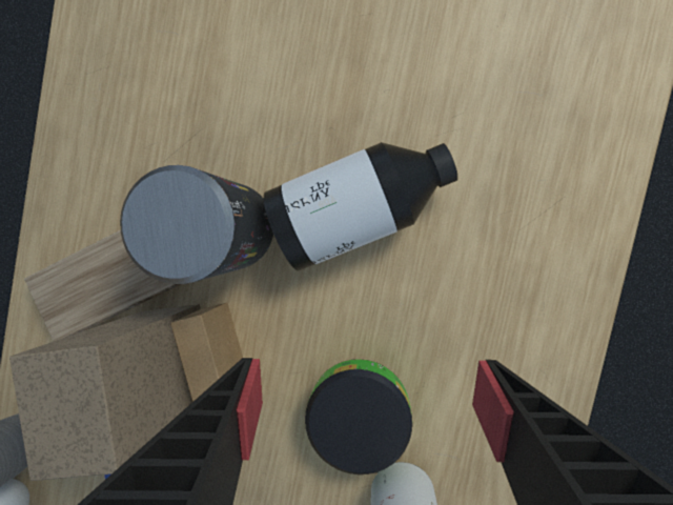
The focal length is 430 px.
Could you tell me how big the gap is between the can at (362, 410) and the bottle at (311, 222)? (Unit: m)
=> 0.09 m
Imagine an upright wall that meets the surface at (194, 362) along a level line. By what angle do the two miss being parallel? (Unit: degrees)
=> 90°
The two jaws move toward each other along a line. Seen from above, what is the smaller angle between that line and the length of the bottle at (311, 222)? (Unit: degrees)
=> 22°
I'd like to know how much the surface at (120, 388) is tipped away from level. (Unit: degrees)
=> 90°
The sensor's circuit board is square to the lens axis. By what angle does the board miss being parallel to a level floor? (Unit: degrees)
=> 6°
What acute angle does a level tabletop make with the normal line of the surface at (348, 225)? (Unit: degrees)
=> 60°
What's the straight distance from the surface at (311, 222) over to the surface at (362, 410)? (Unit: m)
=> 0.15 m
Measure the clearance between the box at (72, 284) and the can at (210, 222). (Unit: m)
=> 0.02 m
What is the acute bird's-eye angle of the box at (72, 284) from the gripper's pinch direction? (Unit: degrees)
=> 26°
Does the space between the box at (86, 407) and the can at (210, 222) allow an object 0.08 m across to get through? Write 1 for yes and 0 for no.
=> 0
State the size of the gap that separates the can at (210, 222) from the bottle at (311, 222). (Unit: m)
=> 0.01 m
